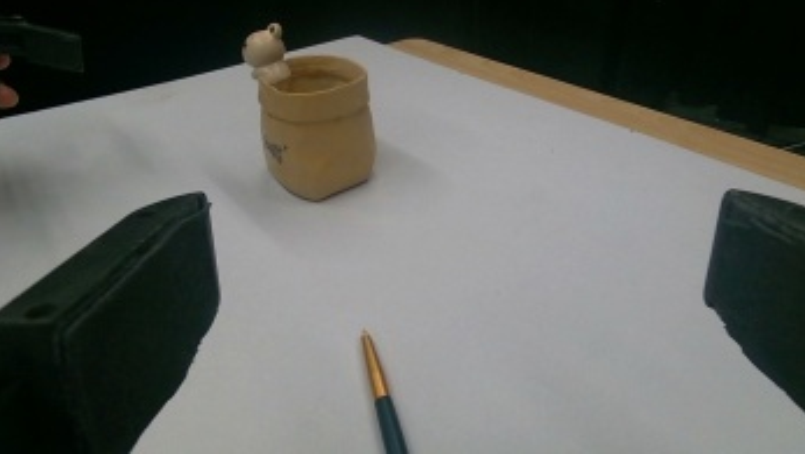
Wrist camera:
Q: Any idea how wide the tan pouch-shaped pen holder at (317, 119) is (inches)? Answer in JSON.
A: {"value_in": 2.7}
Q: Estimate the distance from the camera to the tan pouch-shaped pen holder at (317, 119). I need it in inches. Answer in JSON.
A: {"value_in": 12.2}
